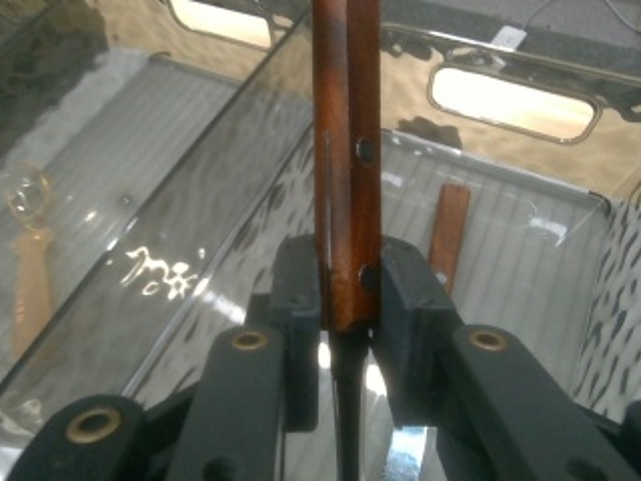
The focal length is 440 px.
What is the distance between the knife at (345, 171) and the point at (121, 83), measured point to point, in metres?
0.31 metres
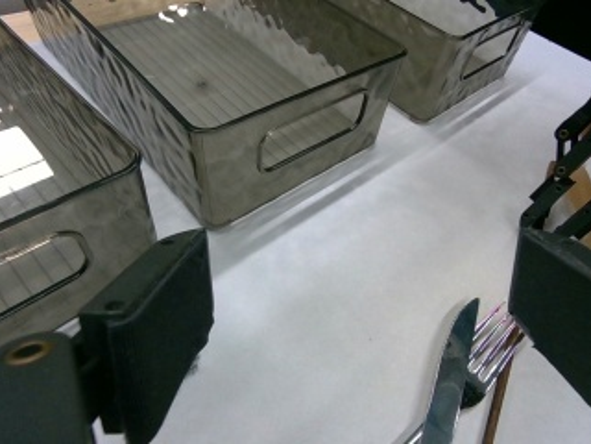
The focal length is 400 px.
What is the distance between the fork at (494, 333) and the point at (414, 137), measured point to point, in metres?
0.17 metres
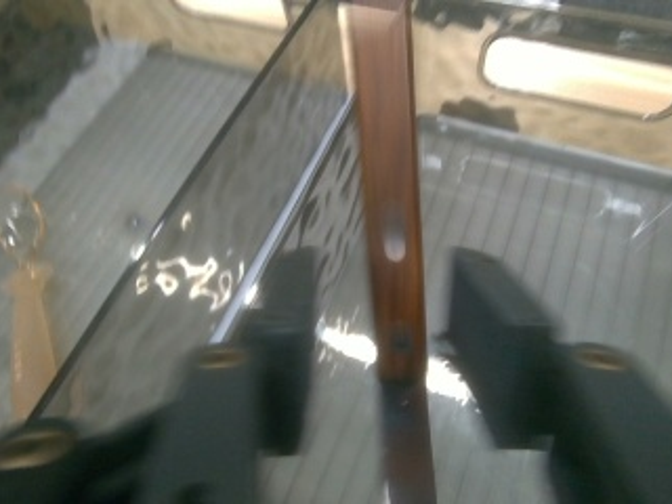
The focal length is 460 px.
What is the distance between the point at (192, 152) and the point at (360, 433), measured point to point, in metres?
0.18 metres
